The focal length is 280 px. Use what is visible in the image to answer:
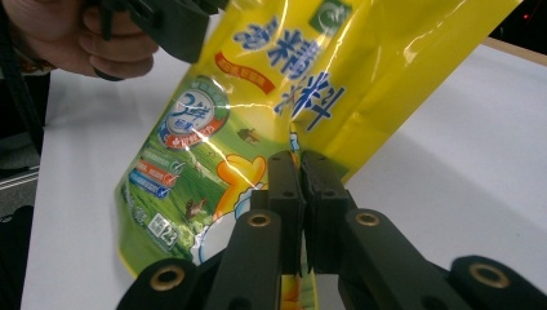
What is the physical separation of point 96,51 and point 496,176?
295 millimetres

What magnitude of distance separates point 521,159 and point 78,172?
0.33 metres

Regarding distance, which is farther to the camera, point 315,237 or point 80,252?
point 80,252

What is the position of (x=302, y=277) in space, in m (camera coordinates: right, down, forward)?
(0.009, 0.036, 0.084)

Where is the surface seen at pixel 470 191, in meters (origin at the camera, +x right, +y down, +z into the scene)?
(0.132, 0.025, 0.187)

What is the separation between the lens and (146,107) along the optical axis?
263 millimetres

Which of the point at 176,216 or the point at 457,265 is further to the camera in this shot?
the point at 176,216

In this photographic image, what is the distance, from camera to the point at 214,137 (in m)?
0.12

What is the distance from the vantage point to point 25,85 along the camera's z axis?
0.787 feet

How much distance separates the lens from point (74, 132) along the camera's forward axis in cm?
23.7

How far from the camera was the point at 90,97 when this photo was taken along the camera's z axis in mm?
278

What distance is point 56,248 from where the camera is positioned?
0.523 feet

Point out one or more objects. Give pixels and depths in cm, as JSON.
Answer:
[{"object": "foil", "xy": [258, 129], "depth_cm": 12.1}]

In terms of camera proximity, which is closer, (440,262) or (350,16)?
(350,16)

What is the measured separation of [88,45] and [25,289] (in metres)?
0.15

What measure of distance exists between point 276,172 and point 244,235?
3.0cm

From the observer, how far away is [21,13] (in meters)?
0.18

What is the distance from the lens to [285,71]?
12.9 centimetres
